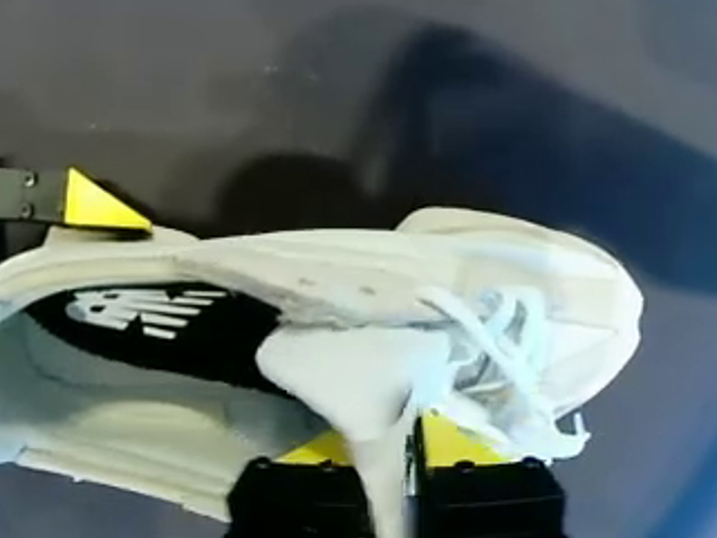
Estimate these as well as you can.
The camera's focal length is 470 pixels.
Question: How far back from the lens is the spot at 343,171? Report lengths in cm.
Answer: 21.3 centimeters.

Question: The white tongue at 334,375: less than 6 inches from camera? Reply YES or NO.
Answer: YES.

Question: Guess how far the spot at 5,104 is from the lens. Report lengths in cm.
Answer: It's 17.2 centimeters away.

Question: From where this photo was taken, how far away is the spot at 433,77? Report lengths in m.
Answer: The camera is 0.216 meters from the spot at 433,77.

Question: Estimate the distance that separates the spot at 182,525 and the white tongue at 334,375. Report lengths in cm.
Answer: They're about 17.3 centimeters apart.

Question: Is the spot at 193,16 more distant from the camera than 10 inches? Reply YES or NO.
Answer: NO.

